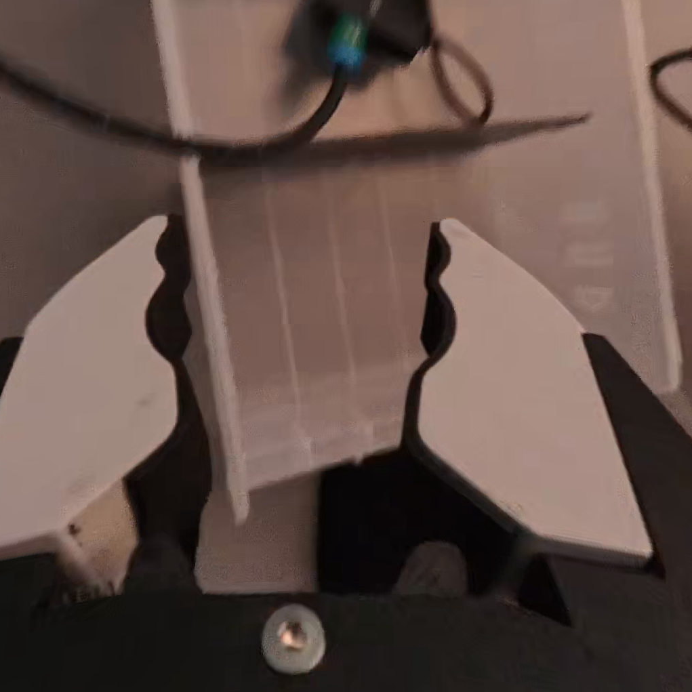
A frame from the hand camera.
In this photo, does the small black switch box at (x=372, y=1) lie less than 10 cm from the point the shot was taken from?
Nope
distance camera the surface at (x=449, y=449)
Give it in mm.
76 mm
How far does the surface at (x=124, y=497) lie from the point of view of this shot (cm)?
6.9 cm
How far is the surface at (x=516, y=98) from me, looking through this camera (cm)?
32.4 cm
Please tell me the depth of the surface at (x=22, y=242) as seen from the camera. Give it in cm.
24.6 cm
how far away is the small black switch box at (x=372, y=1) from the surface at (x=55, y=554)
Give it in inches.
11.3 in
